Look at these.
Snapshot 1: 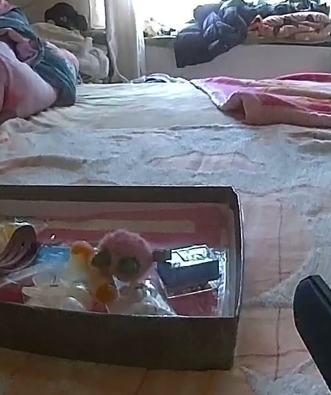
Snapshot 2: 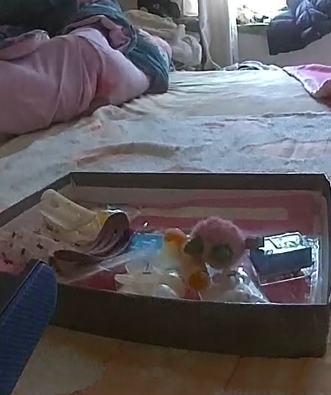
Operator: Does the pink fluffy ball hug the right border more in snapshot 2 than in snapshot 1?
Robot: yes
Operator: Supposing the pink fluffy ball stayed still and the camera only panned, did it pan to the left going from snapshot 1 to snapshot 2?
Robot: yes
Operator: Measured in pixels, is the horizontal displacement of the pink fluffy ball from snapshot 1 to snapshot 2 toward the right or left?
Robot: right
